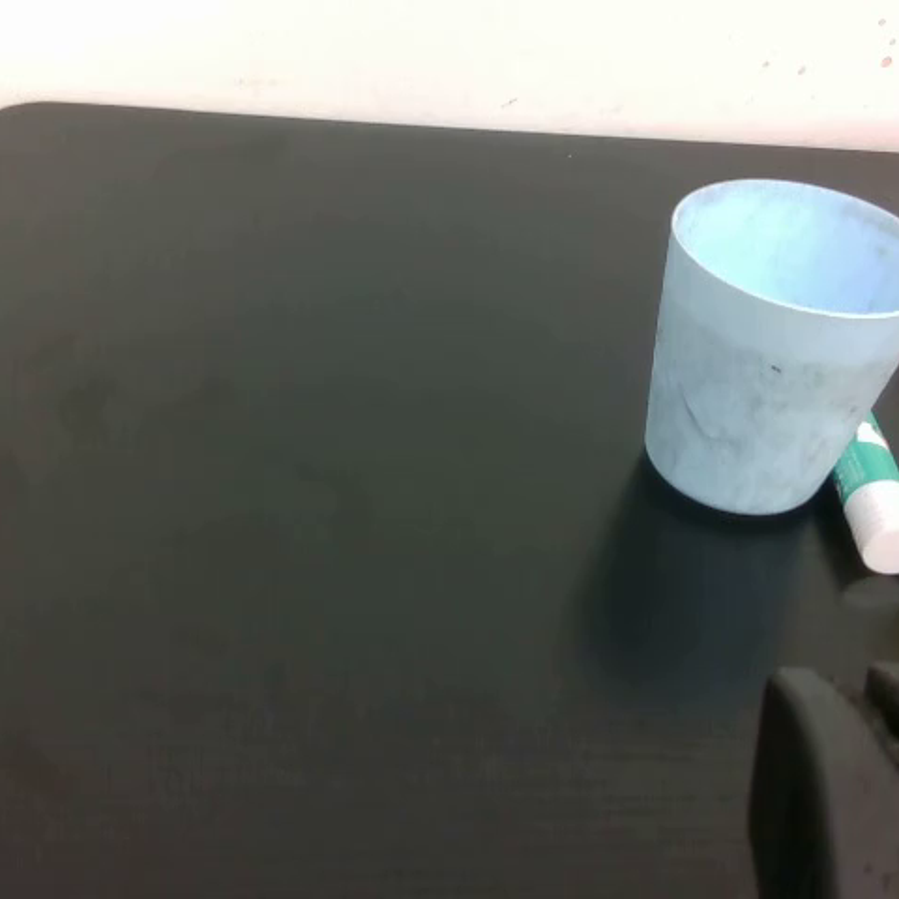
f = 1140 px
[request] Is more or less of the blue cup found on the photo's right half than on its left half?
[reply] more
[request] If the blue cup were knocked straight sideways toward the closer of the photo's left and right edges, which edge would it head for, left or right?
[reply] right
